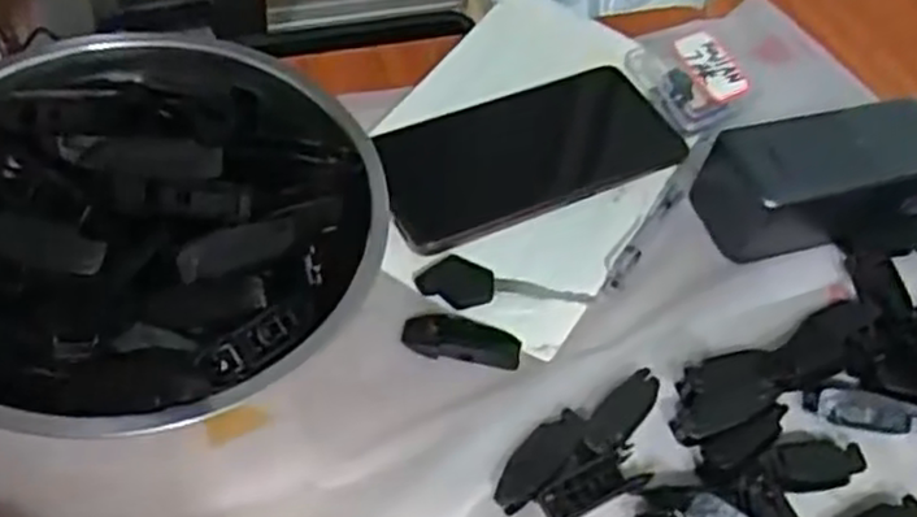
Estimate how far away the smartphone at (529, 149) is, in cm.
48.2
